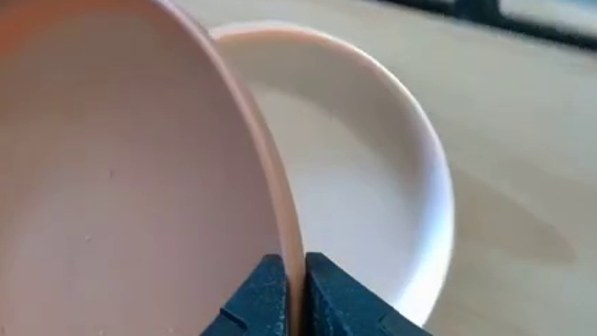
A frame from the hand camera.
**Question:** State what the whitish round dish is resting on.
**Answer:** The whitish round dish is on a pale beige surface.

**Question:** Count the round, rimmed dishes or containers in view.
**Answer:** Two

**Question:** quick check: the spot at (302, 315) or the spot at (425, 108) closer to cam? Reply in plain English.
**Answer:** The spot at (302, 315), it seems.

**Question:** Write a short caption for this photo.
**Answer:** Close-up of pinkish and whitish round dishware

